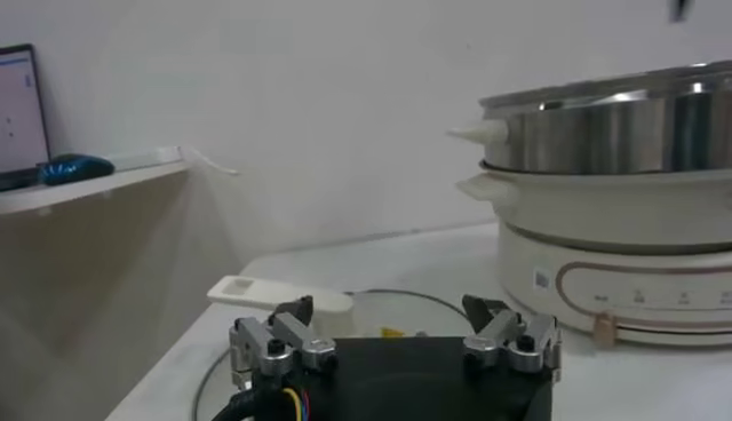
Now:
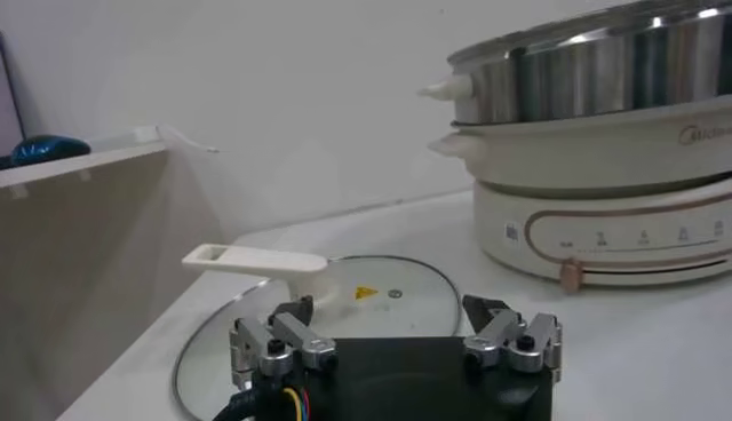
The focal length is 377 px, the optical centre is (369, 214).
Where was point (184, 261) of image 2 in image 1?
[210, 295]
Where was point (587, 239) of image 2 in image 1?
[623, 295]
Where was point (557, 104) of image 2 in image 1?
[593, 159]
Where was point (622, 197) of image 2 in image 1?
[660, 255]
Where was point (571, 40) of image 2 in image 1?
[608, 99]
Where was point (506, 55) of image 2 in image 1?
[541, 107]
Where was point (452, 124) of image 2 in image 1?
[480, 163]
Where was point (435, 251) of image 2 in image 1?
[456, 289]
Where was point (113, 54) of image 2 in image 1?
[141, 76]
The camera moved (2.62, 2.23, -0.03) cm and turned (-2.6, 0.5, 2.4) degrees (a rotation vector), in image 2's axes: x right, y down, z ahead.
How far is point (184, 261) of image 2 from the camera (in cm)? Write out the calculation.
Same point in image 1: (210, 295)
Lens distortion: small
With the camera's turn undone = (210, 295) rotated by (2.6, -0.5, -2.4) degrees = (211, 284)
Disparity in x = 211 - 184 = 27 px
Pixels from centre = 211 - 369 = -158 px
Depth = (focal length * move right - pixels from centre * move ahead) / disparity = (377 * 2.62 - (-158) * (-0.03)) / 27 = (987.74 - 4.74) / 27 = 983 / 27 = 36.4 cm
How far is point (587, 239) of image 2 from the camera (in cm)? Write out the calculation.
Same point in image 1: (623, 295)
Lens distortion: small
With the camera's turn undone = (623, 295) rotated by (2.6, -0.5, -2.4) degrees = (619, 266)
Disparity in x = 619 - 587 = 32 px
Pixels from centre = 619 - 369 = 250 px
Depth = (focal length * move right - pixels from centre * move ahead) / disparity = (377 * 2.62 - 250 * (-0.03)) / 32 = (987.74 - (-7.5)) / 32 = 995.24 / 32 = 31.1 cm
